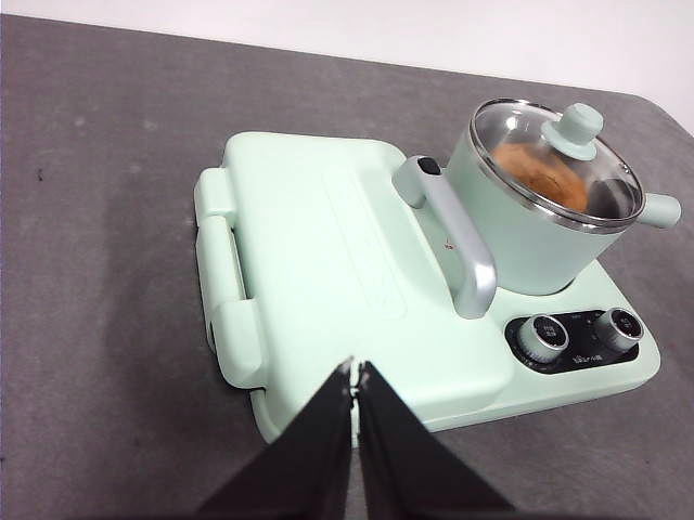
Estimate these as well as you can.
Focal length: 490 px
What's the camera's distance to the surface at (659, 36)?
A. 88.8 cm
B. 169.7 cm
A.
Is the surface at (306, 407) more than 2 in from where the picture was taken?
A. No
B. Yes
B.
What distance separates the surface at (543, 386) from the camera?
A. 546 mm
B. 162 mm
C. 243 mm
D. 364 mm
D.
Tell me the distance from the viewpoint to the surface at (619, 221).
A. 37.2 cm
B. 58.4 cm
A.
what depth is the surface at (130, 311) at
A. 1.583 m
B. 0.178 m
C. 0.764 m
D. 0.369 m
D.
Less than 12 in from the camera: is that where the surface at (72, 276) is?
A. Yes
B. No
B.
